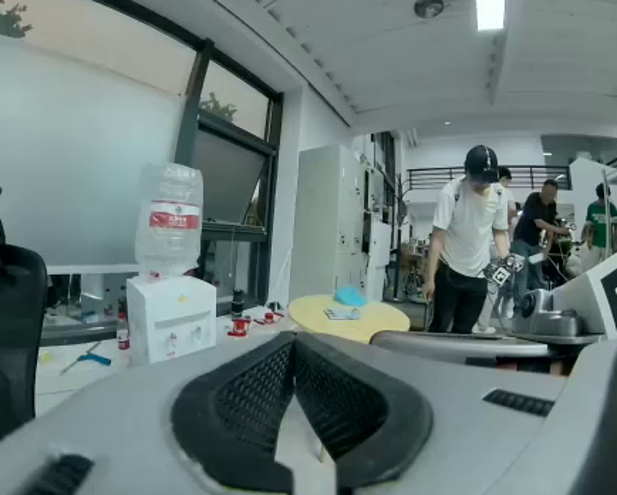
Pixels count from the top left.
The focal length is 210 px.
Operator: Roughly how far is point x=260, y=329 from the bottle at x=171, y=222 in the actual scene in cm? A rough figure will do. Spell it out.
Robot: ninety-five centimetres
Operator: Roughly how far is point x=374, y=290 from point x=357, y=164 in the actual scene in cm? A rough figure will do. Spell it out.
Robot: one hundred forty-four centimetres
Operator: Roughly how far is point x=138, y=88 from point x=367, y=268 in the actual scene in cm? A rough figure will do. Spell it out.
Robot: two hundred fifty-three centimetres
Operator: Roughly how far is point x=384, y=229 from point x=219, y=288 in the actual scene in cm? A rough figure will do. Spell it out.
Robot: one hundred ninety-two centimetres
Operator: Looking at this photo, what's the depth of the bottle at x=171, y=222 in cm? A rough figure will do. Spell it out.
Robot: sixty-nine centimetres
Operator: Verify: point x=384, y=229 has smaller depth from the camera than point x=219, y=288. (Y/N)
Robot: N
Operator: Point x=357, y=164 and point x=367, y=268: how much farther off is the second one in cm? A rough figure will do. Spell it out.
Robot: thirty-nine centimetres
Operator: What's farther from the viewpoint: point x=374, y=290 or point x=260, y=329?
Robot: point x=374, y=290
